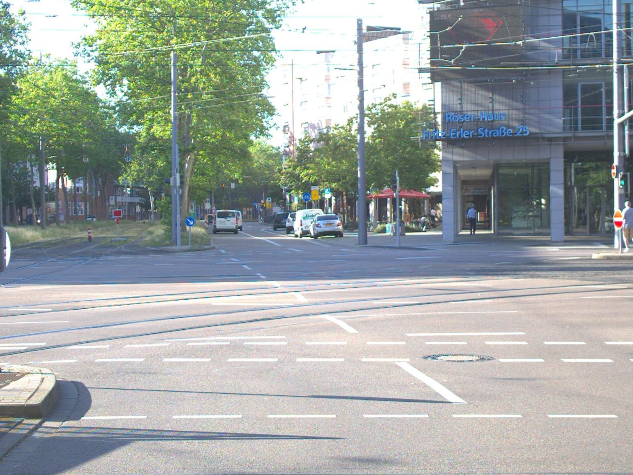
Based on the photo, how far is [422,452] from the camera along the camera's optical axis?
874 centimetres

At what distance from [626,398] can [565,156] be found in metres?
52.4

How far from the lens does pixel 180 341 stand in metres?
16.8

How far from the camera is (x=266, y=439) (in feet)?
30.5

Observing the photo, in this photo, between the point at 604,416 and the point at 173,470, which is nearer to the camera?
the point at 173,470

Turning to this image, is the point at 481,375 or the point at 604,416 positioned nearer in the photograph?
the point at 604,416

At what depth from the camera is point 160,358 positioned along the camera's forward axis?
14356mm

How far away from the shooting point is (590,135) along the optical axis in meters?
61.8

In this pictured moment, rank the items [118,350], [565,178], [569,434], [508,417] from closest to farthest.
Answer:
[569,434] < [508,417] < [118,350] < [565,178]

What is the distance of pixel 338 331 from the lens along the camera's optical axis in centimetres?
1770

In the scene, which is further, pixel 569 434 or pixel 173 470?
pixel 569 434

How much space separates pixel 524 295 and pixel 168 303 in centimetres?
656

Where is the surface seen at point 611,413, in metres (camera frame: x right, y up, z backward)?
(2.31, -1.37, -10.67)

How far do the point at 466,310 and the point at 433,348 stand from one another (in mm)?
5493

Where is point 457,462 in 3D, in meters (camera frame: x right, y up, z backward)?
(0.87, -1.38, -8.39)

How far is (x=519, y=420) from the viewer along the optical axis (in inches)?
402

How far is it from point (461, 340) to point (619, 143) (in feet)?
157

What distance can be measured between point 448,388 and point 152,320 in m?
8.88

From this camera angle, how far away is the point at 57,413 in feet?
34.3

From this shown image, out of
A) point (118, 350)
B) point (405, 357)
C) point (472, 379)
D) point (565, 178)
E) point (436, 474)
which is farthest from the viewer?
point (565, 178)

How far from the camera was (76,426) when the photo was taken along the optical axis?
32.7ft

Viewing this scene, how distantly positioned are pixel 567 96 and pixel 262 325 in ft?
151

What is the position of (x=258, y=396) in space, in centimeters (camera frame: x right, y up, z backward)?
(-49, -134, -1148)
